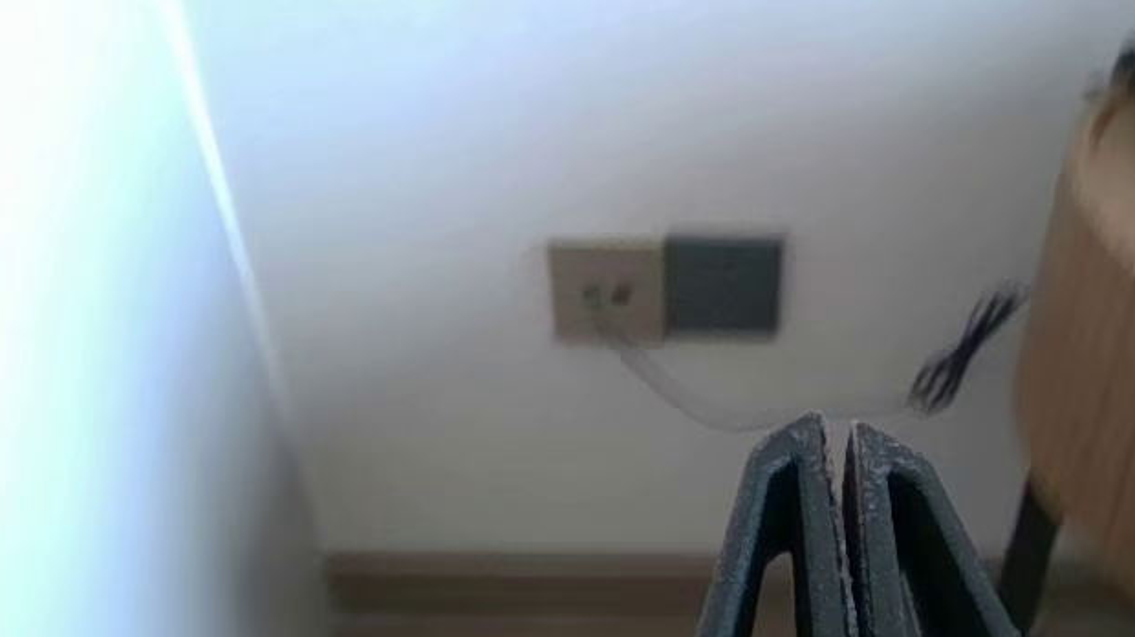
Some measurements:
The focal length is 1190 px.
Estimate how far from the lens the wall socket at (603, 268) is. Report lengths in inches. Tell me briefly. Seen from the camera, the wall socket at (603, 268) lies at a depth of 36.0 inches.
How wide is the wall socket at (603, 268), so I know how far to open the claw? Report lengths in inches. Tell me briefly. The real-world width of the wall socket at (603, 268) is close to 3.5 inches.
